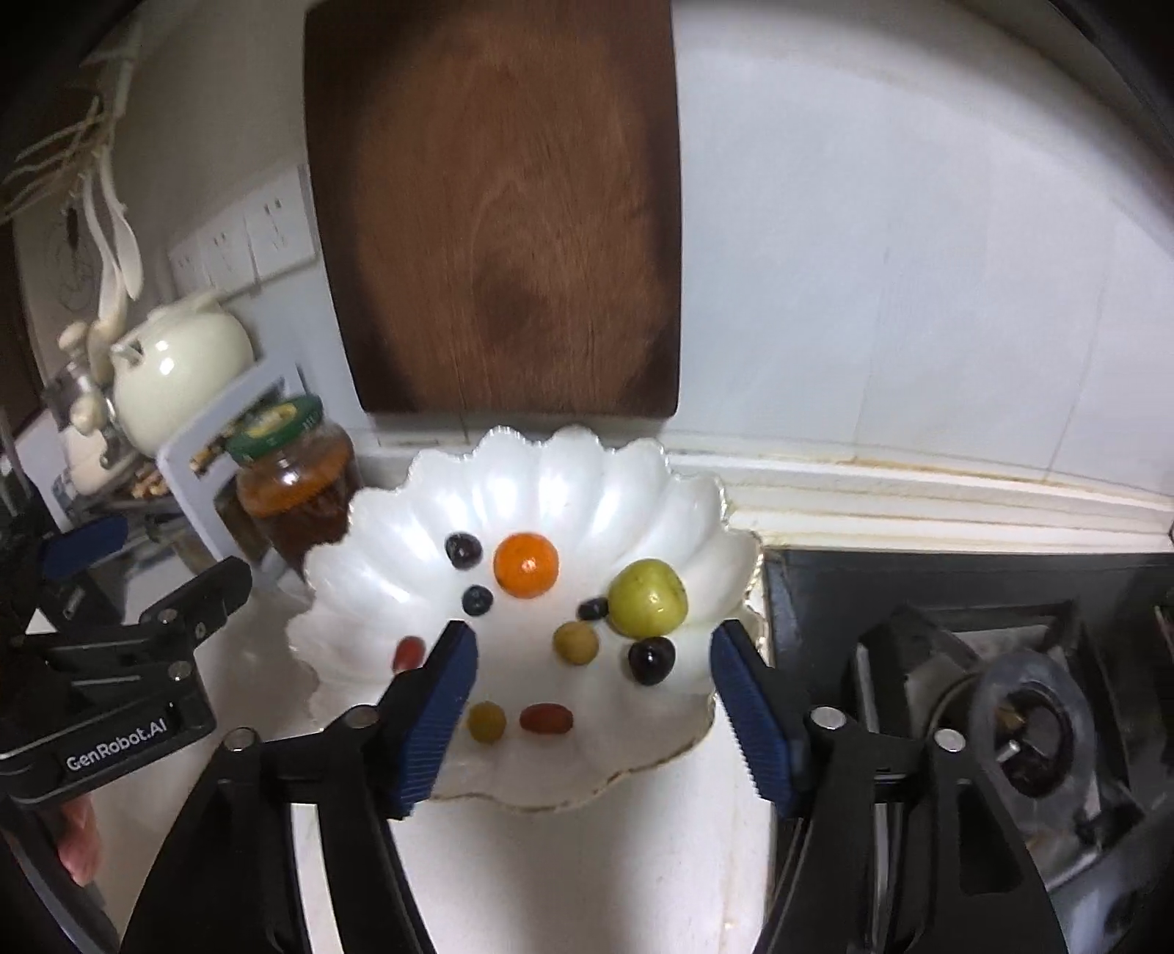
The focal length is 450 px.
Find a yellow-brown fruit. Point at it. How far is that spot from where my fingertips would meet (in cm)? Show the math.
Where the fingertips would meet: at (596, 629), depth ≈ 12.9 cm
Yellow-brown fruit: at (577, 643), depth ≈ 25.9 cm
Ahead = object depth - fingertip depth = 25.9 - 12.9 = 13.0 cm
Right of the fingertips ≈ -1.0 cm
Down from the fingertips ≈ 4.5 cm
Straight-line distance = √(ahead² + right² + down²) = √(13.0² + (-1.0)² + 4.5²) = 13.8 cm
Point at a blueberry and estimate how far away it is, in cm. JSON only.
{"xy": [478, 600], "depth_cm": 29.1}
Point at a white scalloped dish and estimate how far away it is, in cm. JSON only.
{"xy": [558, 456], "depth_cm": 35.7}
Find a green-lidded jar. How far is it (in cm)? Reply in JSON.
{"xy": [294, 478], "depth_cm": 26.3}
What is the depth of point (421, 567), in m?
0.32
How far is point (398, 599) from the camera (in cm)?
30.0
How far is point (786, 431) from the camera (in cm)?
33.3
